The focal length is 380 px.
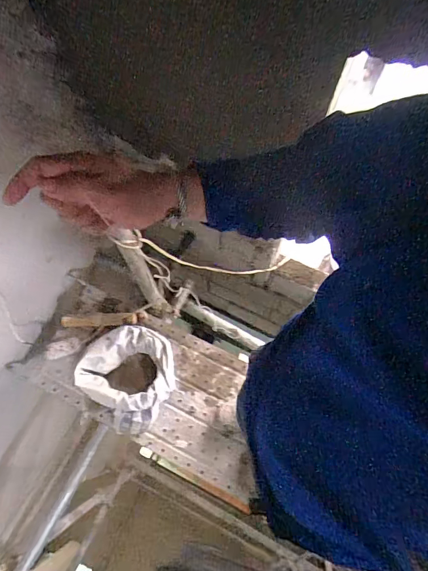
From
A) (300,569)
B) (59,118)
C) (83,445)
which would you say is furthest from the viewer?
(83,445)

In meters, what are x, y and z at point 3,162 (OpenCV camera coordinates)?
(-0.588, -0.344, 1.049)

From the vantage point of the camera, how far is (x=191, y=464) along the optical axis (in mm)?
1278

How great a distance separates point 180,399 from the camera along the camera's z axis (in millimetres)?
1342

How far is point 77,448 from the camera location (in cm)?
191.6

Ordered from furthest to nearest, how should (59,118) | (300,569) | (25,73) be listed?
(59,118) > (25,73) > (300,569)

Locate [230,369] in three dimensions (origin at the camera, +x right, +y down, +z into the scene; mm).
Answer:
(62, 308, 1380)

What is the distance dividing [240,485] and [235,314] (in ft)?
3.55

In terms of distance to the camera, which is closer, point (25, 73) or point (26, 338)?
point (25, 73)

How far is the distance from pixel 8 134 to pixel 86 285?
0.64 meters

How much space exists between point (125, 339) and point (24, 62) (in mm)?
814

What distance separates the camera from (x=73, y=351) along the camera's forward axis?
1389 mm

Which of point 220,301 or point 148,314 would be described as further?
point 220,301

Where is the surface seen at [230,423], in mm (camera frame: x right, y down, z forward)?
(55, 470, 1282)

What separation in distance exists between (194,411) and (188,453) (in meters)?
0.14

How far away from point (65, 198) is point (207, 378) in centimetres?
111.1

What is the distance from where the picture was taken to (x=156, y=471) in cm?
250.4

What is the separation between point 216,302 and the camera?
2151mm

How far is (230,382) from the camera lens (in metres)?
1.36

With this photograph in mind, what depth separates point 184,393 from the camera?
134.7 centimetres

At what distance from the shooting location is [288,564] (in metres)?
0.74

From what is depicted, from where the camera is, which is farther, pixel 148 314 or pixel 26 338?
pixel 148 314

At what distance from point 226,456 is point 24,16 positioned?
1337mm
